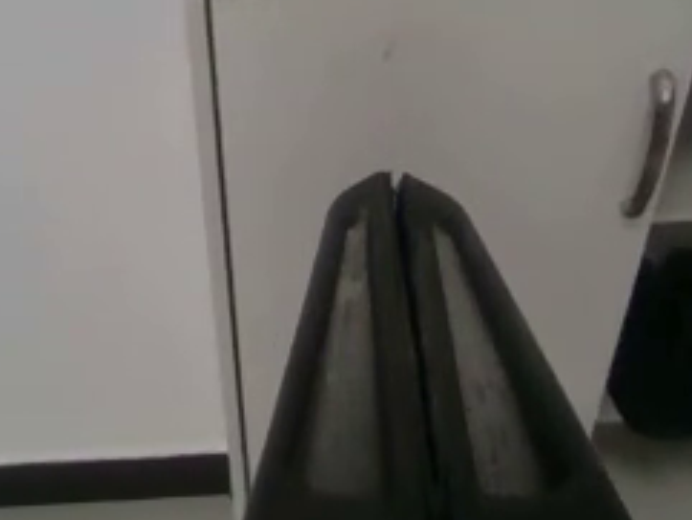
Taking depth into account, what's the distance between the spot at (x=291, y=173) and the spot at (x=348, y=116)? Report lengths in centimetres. 4.0 cm or so.
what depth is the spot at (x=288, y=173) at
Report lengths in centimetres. Roughly 44.8 cm from the viewpoint.
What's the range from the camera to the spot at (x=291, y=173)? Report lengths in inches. The camera is 17.6 in from the spot at (x=291, y=173).
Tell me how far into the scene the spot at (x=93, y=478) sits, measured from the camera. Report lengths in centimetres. 98.9 cm from the camera.
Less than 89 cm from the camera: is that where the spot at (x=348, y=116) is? yes
